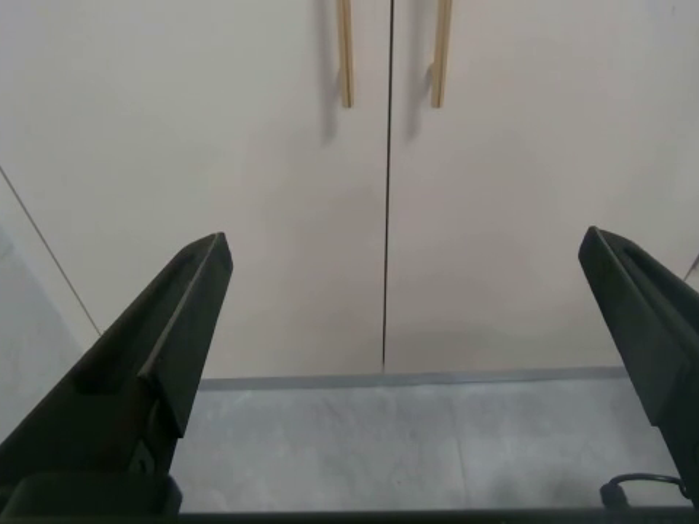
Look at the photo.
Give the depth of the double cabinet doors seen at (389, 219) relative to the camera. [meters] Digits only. 0.525
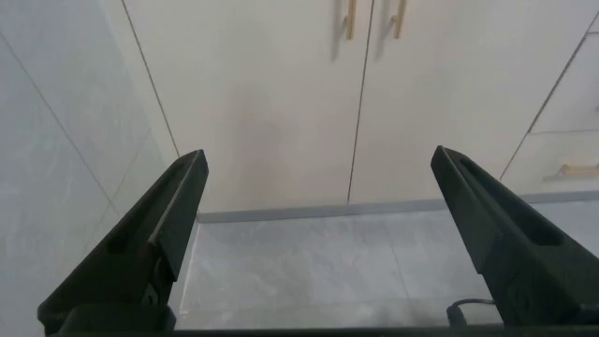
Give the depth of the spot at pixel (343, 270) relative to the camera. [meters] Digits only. 0.787
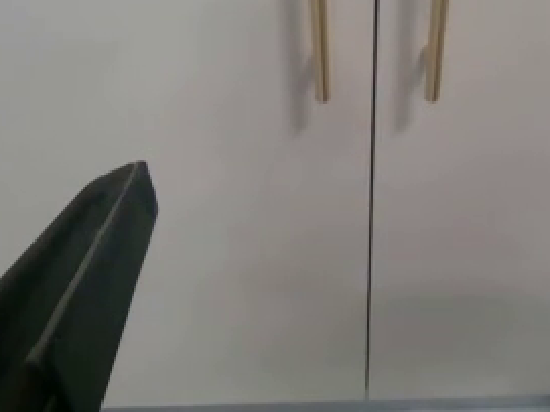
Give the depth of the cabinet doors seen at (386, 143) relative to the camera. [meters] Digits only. 0.533
